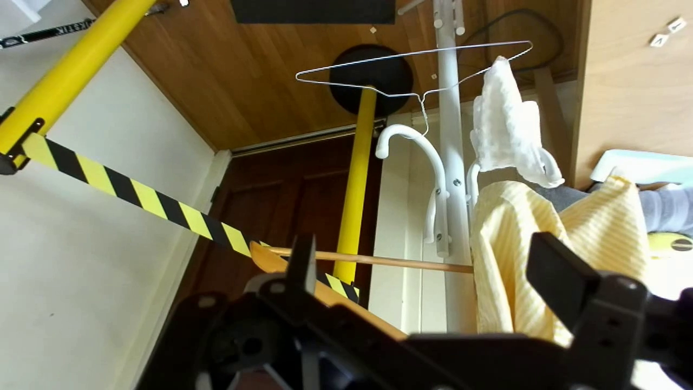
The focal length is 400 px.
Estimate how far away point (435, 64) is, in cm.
155.5
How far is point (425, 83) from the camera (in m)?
1.634
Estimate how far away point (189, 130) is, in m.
1.953
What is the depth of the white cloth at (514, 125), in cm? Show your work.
Physical size ≈ 11.3 cm
Opposite edges: (471, 142), (539, 117)
Apparent size = sqrt((539 - 471)^2 + (142 - 117)^2) = 72 px
Depth = focal length * physical size / apparent size = 400 * 11.3 / 72 = 62.8 cm
